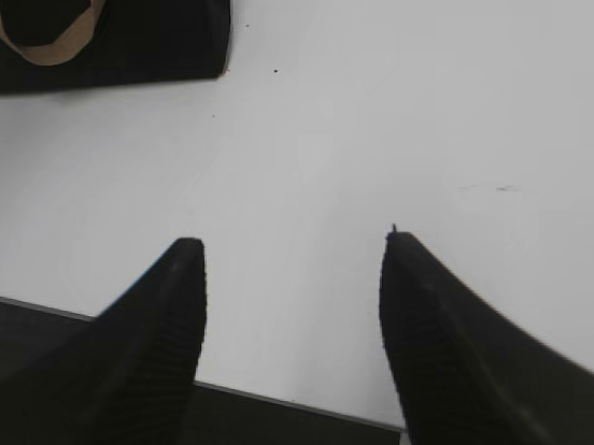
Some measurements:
[INFO] fingertips → the bag at column 62, row 9: 15 inches
